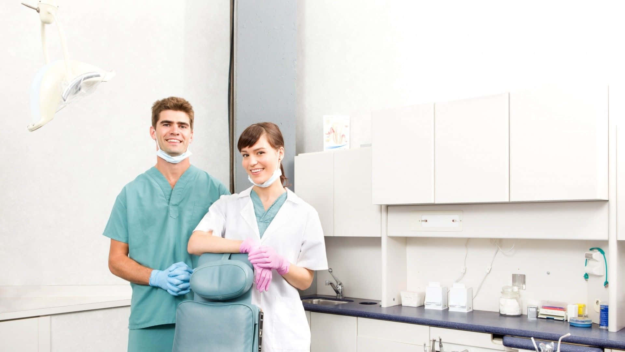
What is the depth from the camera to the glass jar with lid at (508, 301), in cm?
317.4
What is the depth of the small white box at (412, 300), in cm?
355.5
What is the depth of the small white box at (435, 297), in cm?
344.1
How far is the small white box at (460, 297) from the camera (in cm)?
334.2
